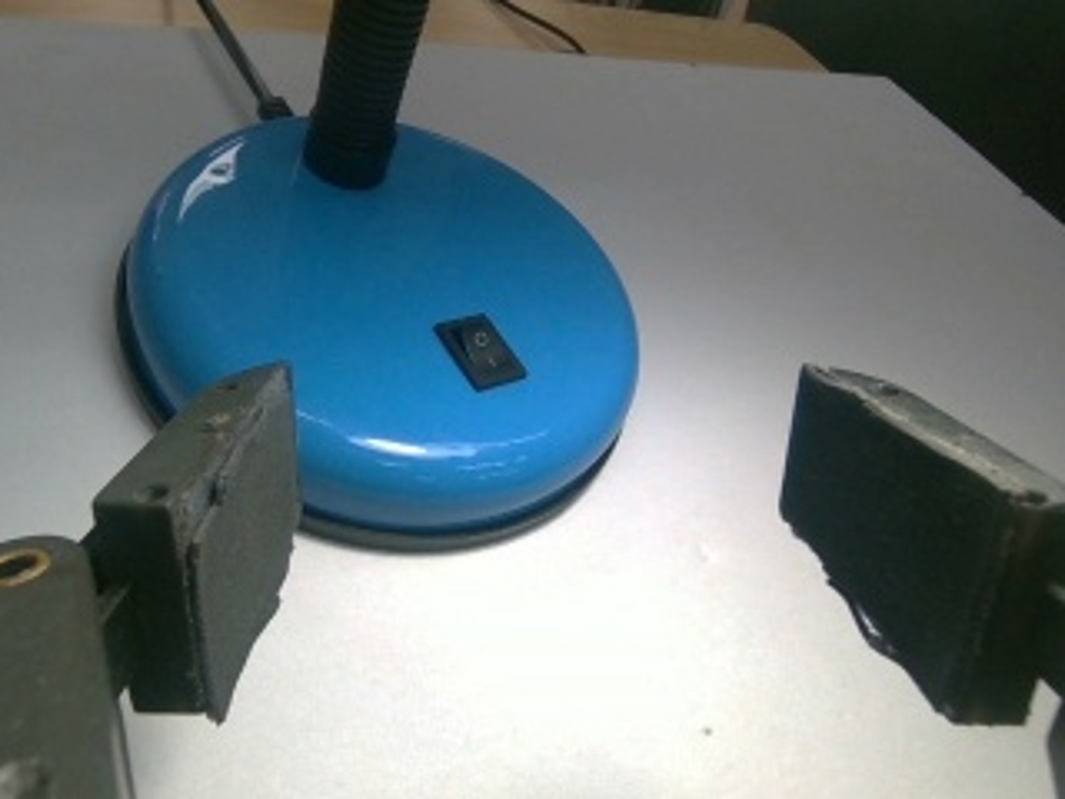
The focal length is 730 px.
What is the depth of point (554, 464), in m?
0.17
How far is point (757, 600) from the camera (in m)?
0.19
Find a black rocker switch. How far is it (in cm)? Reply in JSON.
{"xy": [477, 344], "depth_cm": 17.5}
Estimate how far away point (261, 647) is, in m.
0.14
